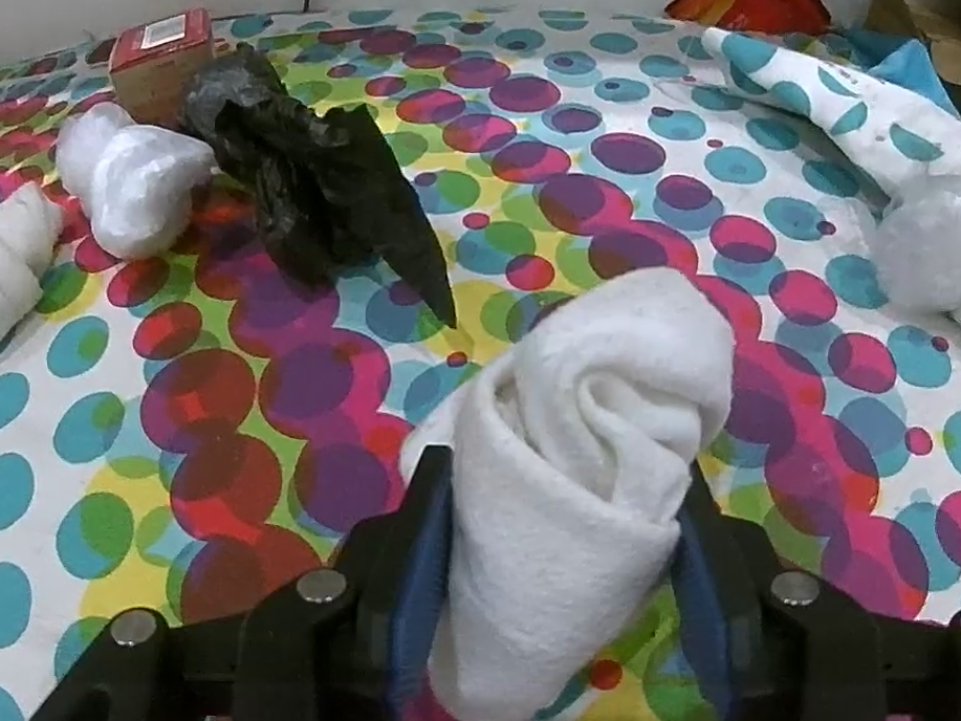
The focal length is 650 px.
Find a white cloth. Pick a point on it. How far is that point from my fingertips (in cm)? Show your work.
Where the fingertips would meet: at (560, 469), depth ≈ 12.9 cm
White cloth: at (575, 440), depth ≈ 9.2 cm
Ahead = object depth − fingertip depth = 9.2 − 12.9 = -3.7 cm
Right of the fingertips ≈ 0.2 cm
Down from the fingertips ≈ -1.5 cm
Distance = √(ahead² + right² + down²) = √((-3.7)² + 0.2² + (-1.5)²) = 4.0 cm
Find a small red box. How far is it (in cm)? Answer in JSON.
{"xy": [156, 58], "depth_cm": 20.9}
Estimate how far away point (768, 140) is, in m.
0.254
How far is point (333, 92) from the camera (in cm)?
26.7
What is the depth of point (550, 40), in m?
0.308
